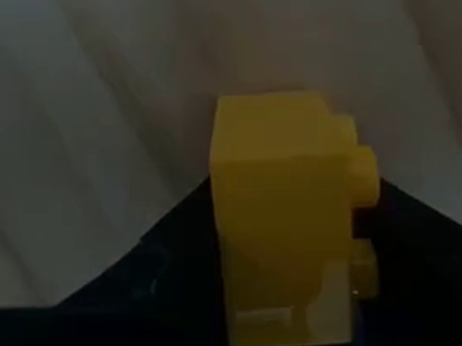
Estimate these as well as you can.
Input: I need the width of the small yellow block at <294, 173>. (in cm)
Output: Just about 2 cm.
Input: Could you estimate how far the small yellow block at <294, 173> is from the camera? (in cm)
Output: Looks like 8 cm.
Input: What is the longest dimension of the small yellow block at <294, 173>? (in cm)
Output: 4 cm or so.
